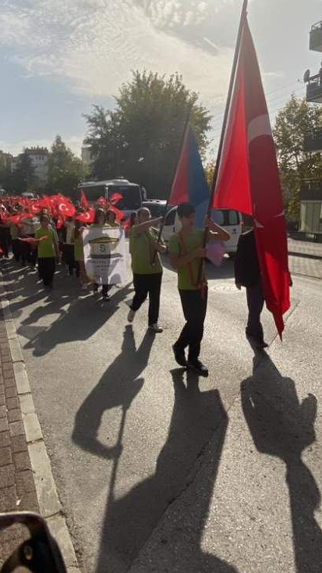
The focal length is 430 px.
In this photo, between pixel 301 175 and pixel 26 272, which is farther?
pixel 301 175

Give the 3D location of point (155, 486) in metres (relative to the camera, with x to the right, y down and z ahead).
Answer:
(-0.04, 1.43, 3.20)

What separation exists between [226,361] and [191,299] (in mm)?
1038

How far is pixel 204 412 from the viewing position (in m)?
4.25

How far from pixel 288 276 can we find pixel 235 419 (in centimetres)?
150

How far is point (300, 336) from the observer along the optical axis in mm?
6348

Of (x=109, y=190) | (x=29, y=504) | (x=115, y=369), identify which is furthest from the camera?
(x=109, y=190)

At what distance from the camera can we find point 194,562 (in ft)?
8.34

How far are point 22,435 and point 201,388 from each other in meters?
1.92

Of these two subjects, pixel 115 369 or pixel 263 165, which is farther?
pixel 115 369

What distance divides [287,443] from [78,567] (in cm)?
194

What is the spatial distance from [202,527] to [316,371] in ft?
9.28

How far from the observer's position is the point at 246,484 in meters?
3.21

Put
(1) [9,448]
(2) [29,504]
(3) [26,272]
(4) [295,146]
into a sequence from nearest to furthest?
(2) [29,504], (1) [9,448], (3) [26,272], (4) [295,146]

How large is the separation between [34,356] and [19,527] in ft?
10.3

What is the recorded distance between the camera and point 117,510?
297cm

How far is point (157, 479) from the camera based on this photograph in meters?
3.28

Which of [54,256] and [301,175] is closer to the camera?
[54,256]

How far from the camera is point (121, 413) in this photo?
427 cm

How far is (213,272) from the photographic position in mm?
12007

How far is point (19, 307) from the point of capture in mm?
8626

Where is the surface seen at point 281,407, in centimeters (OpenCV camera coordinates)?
(118, 118, 430)

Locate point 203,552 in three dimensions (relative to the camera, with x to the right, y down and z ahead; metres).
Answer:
(0.25, 1.55, 2.62)
